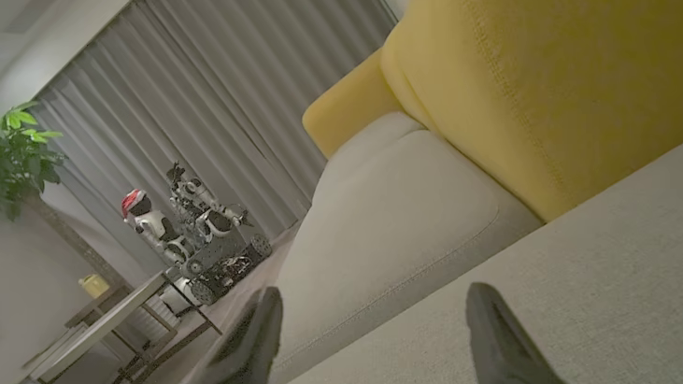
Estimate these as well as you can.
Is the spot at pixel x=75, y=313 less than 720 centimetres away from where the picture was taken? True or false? True
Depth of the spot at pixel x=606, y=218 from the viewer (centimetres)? 38.2 centimetres
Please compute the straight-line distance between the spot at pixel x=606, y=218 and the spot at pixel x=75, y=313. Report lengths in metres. 3.544 metres
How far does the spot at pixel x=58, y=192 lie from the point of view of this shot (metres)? 3.853 metres
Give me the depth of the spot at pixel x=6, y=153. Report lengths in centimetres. 319.5 centimetres
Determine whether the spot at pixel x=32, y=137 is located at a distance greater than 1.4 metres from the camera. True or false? True
